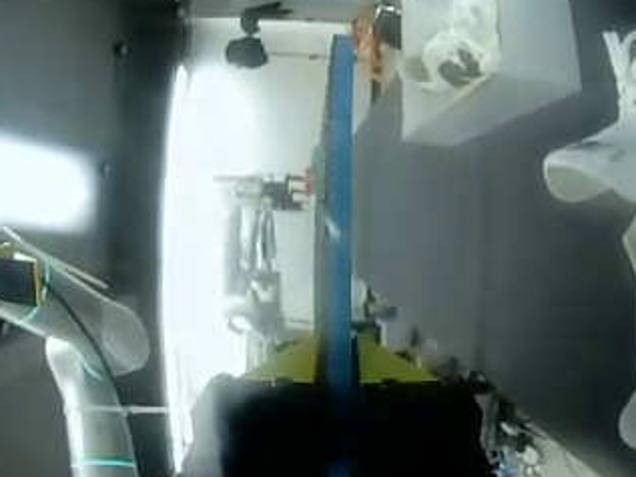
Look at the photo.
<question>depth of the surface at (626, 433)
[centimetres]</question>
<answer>Somewhere near 16.2 centimetres.</answer>
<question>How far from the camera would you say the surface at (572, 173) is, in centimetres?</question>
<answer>Depth: 16.2 centimetres.</answer>
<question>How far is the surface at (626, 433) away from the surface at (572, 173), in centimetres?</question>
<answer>Around 14.4 centimetres, point to point.</answer>
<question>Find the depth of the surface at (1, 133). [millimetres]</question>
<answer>Maybe 2414 millimetres.</answer>
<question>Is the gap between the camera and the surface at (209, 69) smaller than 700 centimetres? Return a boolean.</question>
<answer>True</answer>
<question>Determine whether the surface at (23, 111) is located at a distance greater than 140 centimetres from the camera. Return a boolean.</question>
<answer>True</answer>
